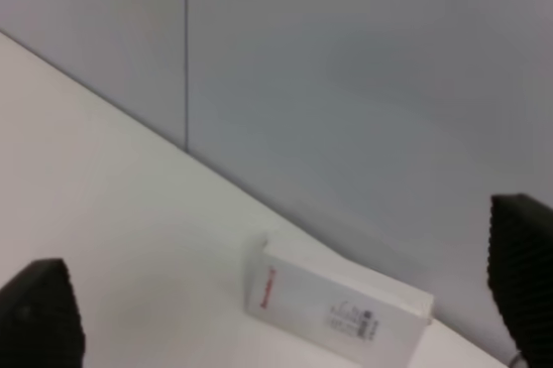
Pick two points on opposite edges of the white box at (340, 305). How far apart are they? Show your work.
Actual size: about 14.9 cm
Edge pixels: (256, 268), (419, 340)
Apparent size = sqrt((419 - 256)^2 + (340 - 268)^2) = 178 px
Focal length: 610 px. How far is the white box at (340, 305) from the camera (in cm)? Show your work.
Depth = focal length * actual size / apparent size = 610 * 14.9 / 178 = 51.1 cm
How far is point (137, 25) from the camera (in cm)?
64.5
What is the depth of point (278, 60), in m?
0.53
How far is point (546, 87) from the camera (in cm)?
37.4
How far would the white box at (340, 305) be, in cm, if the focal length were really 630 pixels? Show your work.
Depth = focal length * actual size / apparent size = 630 * 14.9 / 178 = 52.7 cm
